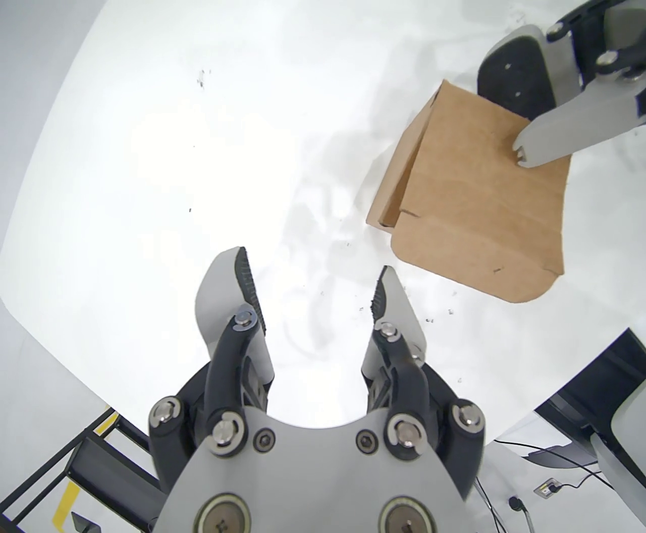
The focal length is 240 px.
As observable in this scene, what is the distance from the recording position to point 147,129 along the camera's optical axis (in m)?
0.22

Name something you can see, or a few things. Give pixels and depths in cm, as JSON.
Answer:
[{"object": "carton", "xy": [485, 201], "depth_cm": 11.8}, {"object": "white table", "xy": [152, 151], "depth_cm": 22.3}]

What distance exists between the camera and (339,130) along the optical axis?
7.98 inches

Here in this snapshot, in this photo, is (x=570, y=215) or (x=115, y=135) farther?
(x=115, y=135)

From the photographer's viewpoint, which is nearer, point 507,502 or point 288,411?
point 288,411

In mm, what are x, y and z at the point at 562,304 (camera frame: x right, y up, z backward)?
(233, -29, -212)

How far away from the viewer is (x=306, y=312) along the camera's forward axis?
0.794ft

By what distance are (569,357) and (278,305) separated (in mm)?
296

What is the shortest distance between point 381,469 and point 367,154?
212 mm

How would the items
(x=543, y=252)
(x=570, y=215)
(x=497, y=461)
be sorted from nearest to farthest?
(x=543, y=252) → (x=570, y=215) → (x=497, y=461)

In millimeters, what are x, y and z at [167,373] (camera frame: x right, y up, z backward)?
(-174, -119, -278)

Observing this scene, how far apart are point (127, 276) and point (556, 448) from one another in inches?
41.24

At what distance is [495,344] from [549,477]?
1.54 m

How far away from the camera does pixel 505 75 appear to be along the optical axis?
12.4cm

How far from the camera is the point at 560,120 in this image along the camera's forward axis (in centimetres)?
9.5

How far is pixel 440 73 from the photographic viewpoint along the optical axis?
0.606 feet

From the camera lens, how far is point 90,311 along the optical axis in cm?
27.2

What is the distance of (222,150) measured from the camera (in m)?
0.22
